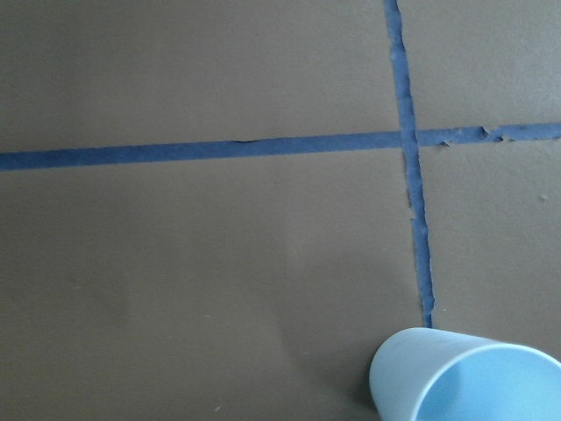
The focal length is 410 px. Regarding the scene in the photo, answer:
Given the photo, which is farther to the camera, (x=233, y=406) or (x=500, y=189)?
(x=500, y=189)

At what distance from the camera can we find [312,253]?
235 mm

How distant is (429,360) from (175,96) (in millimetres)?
191

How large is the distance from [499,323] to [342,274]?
98 mm

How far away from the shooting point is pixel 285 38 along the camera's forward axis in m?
0.243

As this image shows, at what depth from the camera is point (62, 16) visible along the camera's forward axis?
233 millimetres

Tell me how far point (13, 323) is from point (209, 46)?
7.43 inches

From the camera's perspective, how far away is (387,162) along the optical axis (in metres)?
0.242

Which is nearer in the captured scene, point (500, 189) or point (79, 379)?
point (79, 379)

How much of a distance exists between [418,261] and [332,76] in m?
0.121

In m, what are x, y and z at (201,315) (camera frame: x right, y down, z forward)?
(-0.045, 0.057, 0.228)

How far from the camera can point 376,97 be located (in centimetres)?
24.5

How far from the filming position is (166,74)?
0.236 meters

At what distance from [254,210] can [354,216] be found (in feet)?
0.192

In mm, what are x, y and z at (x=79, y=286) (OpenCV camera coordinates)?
(-111, 40, 224)

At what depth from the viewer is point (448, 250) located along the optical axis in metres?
0.241

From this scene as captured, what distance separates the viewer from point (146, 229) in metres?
0.229

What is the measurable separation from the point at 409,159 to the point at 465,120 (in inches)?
1.68

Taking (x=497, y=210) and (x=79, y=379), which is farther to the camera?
(x=497, y=210)

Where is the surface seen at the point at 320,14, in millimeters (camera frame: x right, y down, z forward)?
(24, -119, 245)

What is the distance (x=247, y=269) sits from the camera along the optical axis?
231 mm
